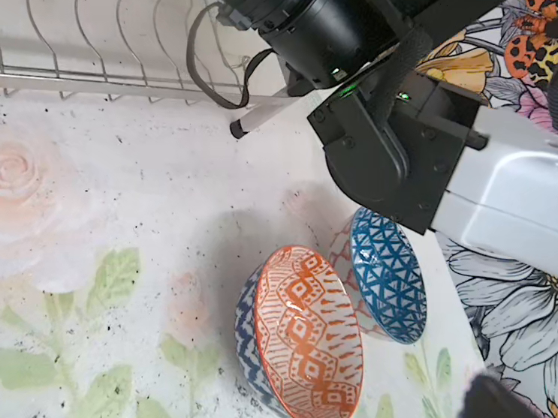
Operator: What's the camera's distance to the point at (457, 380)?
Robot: approx. 64.6 centimetres
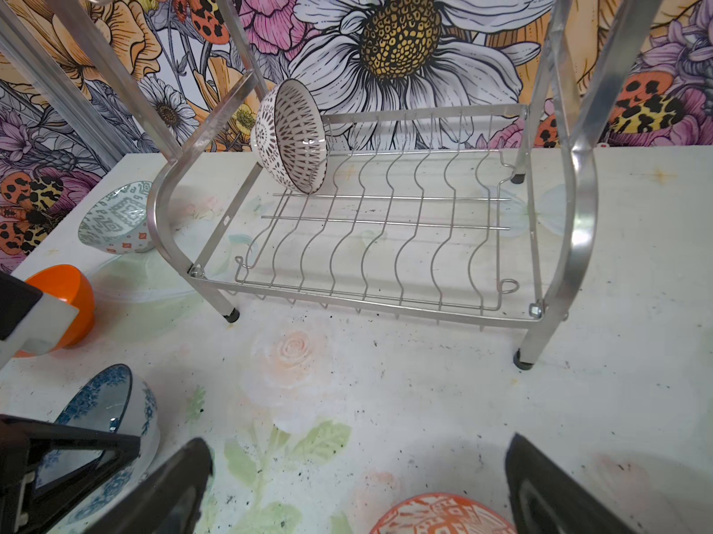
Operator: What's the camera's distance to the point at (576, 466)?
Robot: approx. 21.5 centimetres
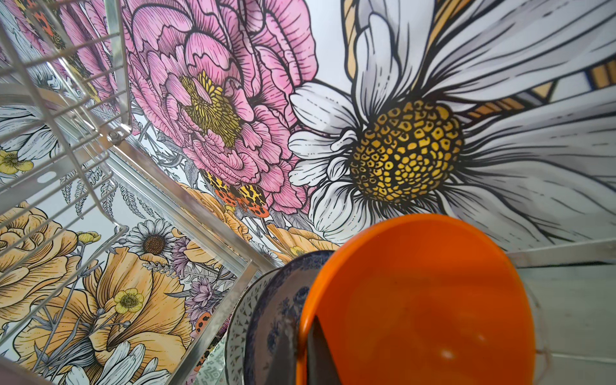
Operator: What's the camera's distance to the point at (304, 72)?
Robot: approx. 17.3 centimetres
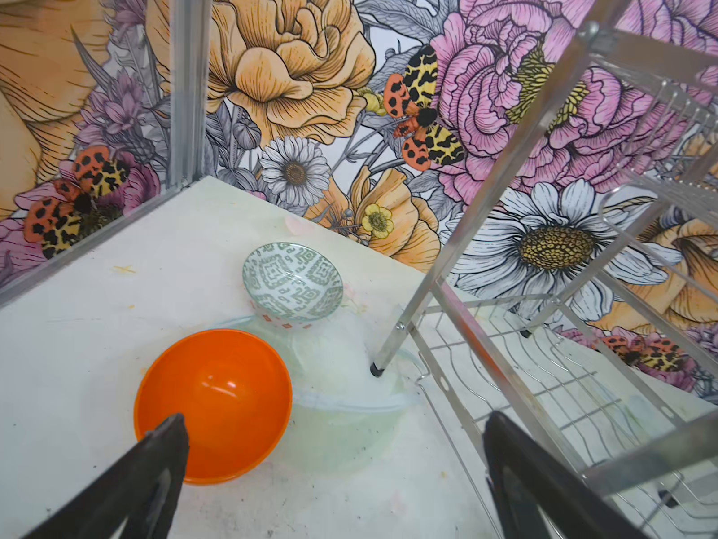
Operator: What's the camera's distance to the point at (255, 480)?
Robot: approx. 25.0 centimetres
